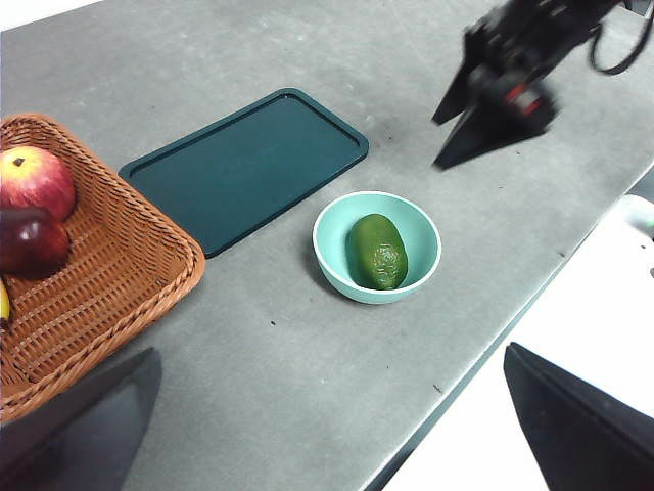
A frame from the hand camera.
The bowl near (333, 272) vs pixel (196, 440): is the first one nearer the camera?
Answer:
no
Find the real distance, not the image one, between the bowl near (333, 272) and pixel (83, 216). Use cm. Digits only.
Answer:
26.7
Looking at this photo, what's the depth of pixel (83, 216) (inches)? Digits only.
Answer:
18.8
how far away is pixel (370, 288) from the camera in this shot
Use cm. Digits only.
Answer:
44.4
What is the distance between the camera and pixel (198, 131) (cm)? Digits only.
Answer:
57.9
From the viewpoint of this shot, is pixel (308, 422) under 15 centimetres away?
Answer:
no
